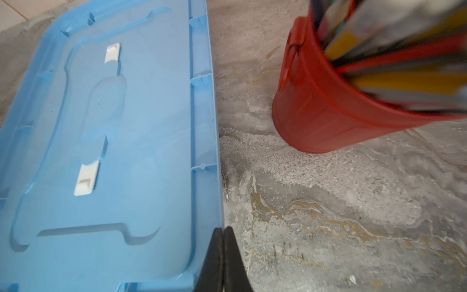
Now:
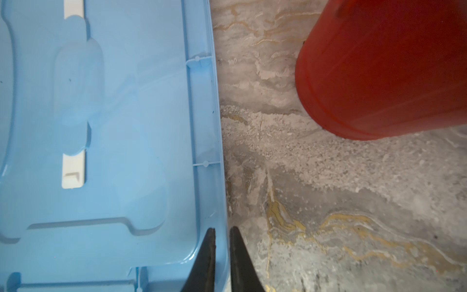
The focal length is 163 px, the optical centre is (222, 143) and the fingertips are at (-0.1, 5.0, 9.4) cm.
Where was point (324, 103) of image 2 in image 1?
[286, 129]
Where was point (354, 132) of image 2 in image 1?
[307, 148]
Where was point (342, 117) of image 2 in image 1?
[298, 138]
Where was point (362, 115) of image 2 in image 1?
[303, 138]
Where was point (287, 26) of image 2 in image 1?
[267, 78]
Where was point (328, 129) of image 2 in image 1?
[292, 146]
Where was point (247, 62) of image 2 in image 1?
[241, 100]
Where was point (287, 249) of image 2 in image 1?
[264, 225]
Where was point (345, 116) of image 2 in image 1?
[297, 138]
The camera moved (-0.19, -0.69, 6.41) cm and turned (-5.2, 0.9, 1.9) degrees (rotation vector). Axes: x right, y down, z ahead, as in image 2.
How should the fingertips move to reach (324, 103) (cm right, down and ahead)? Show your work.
Match in image 1: (286, 129)
Lens distortion: small
Without the rotation = (286, 129) rotated by (5.2, -0.9, -1.9) degrees = (283, 112)
Disparity in x = 283 − 324 = -41 px
Pixels from centre = 283 − 222 = 61 px
Depth = (focal length × move right − pixels from centre × move ahead) ÷ disparity = (163 × (-0.19) − 61 × 6.41) ÷ (-41) = (-30.97 − 391.01) ÷ (-41) = -421.98 ÷ (-41) = 10.3 cm
Right of the camera = (x − centre x) × depth ÷ focal length = (324 − 222) × 10.3 ÷ 163 = 6.4 cm
Down from the camera = (y − centre y) × depth ÷ focal length = (103 − 143) × 10.3 ÷ 163 = -2.5 cm
From the fingertips = (right, down, depth) − fingertips = (6.4, -2.5, 10.3) − (-0.1, 5.0, 9.4) = (6.5, -7.5, 0.9) cm
Is that point where the fingertips would close? no
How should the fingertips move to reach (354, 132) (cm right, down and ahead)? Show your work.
Match in image 1: (307, 148)
Lens distortion: small
Without the rotation = (307, 148) rotated by (5.2, -0.9, -1.9) degrees = (304, 130)
Disparity in x = 304 − 354 = -50 px
Pixels from centre = 304 − 222 = 82 px
Depth = (focal length × move right − pixels from centre × move ahead) ÷ disparity = (163 × (-0.19) − 82 × 6.41) ÷ (-50) = (-30.97 − 525.62) ÷ (-50) = -556.59 ÷ (-50) = 11.1 cm
Right of the camera = (x − centre x) × depth ÷ focal length = (354 − 222) × 11.1 ÷ 163 = 9.0 cm
Down from the camera = (y − centre y) × depth ÷ focal length = (132 − 143) × 11.1 ÷ 163 = -0.7 cm
From the fingertips = (right, down, depth) − fingertips = (9.0, -0.7, 11.1) − (-0.1, 5.0, 9.4) = (9.1, -5.7, 1.7) cm
Is that point where the fingertips would close? no
